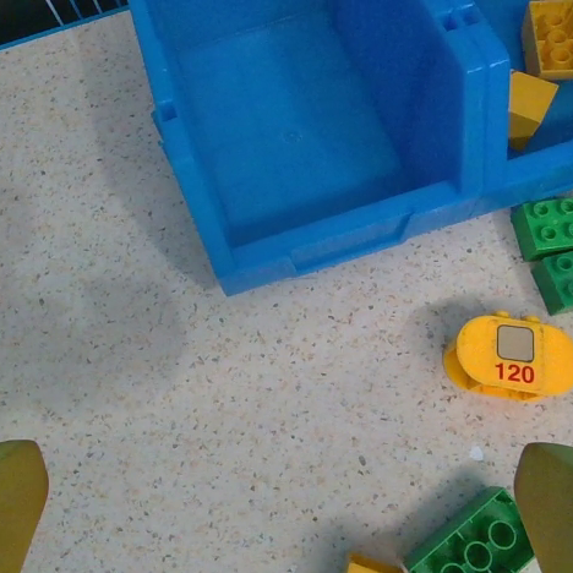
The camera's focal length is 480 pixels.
Scanning the camera image from right to left, does the rounded yellow plastic brick at (524, 360) show up later than the gripper?
Answer: No.
Cutting away the image from the top down, is the green brick at (560, 225) gone before the rounded yellow plastic brick at (524, 360)?
Answer: Yes.
Would at least one of these be false in the camera view: 'the green brick at (560, 225) is left of the gripper', 'the gripper is right of the green brick at (560, 225)'?
Answer: Yes.
